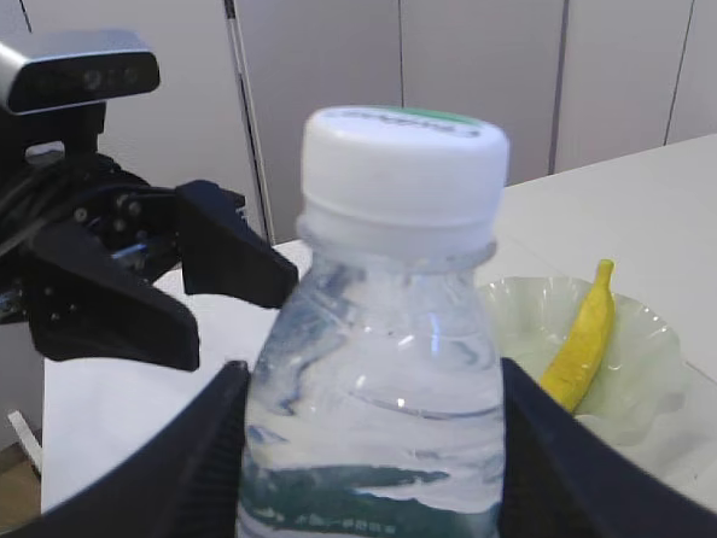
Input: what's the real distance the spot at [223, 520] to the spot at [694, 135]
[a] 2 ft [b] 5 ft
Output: b
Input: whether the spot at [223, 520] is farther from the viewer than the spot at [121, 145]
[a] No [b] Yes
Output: a
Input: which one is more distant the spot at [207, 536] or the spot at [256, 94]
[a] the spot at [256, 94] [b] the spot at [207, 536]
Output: a
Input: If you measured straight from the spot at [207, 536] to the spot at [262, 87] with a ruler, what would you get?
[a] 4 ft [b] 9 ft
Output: a
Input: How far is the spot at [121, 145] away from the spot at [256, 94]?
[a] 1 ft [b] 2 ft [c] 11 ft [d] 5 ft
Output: a
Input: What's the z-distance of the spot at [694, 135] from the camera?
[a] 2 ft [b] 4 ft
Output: b
